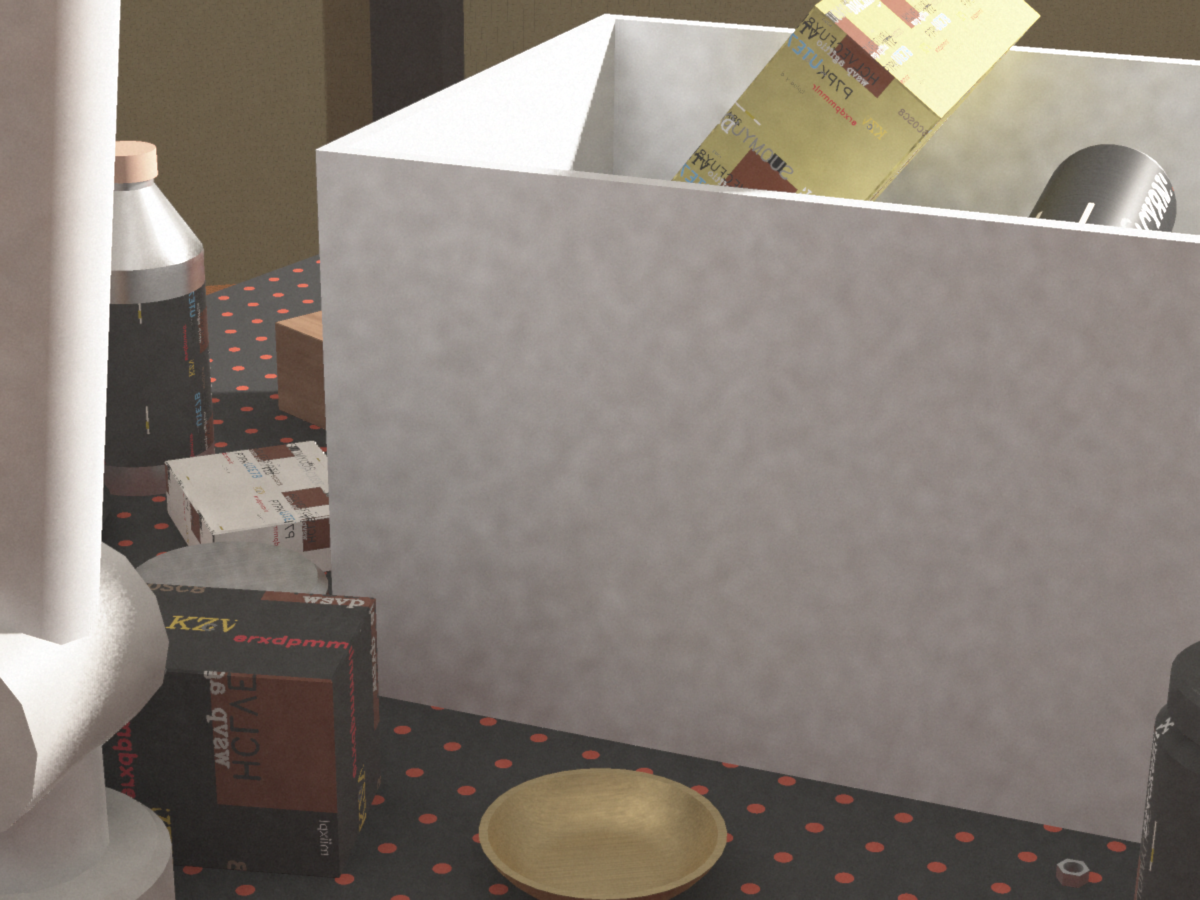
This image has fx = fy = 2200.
What's the depth to the bowl located at 602,836?
Around 77.1 cm.

What's the z-distance of point 1063,588 from the camera?
Estimated at 75.5 cm.

From where the camera stands, is the bottle located at 153,334 or the nut located at 1072,873 closer?
I'd say the nut.

How far into the scene is the box located at 254,498, counting from the camera?
Roughly 99.2 cm.

need distance the bottle located at 153,334 to the box located at 254,498
Close to 10.5 cm.

